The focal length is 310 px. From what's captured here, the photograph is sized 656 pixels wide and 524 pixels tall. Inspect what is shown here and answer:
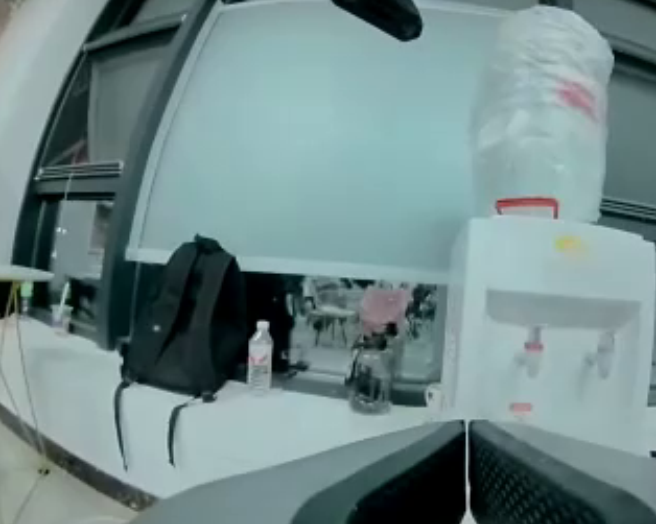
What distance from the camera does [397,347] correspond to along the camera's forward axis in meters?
1.16

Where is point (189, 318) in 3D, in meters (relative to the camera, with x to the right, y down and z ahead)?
(-0.473, 0.182, 1.111)

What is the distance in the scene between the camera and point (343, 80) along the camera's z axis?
1.33 meters

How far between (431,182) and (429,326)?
22.23 inches

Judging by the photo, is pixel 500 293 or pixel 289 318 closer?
pixel 500 293

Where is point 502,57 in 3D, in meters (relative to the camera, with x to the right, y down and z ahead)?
(0.311, -0.426, 0.500)

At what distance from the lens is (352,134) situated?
1281mm

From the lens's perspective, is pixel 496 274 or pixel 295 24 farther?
pixel 295 24

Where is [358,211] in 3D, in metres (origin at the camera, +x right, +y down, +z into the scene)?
(0.111, -0.194, 1.233)

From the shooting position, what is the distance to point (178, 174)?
150.6 cm

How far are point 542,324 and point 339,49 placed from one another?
4.888 ft

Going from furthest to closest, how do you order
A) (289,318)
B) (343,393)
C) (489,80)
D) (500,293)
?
1. (289,318)
2. (343,393)
3. (489,80)
4. (500,293)

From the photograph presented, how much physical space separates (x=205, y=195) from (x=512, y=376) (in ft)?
4.59

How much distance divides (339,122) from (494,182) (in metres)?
0.94

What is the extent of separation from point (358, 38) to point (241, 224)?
0.99m

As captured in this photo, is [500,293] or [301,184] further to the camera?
[301,184]

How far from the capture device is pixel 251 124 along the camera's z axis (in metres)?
1.43

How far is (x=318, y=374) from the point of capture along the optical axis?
3.903 ft

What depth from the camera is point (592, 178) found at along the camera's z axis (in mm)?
410

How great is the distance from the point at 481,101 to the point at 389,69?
88.0 centimetres

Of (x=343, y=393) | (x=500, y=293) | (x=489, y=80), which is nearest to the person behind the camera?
(x=500, y=293)

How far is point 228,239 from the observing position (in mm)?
1381

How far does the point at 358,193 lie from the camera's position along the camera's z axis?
1.24 metres
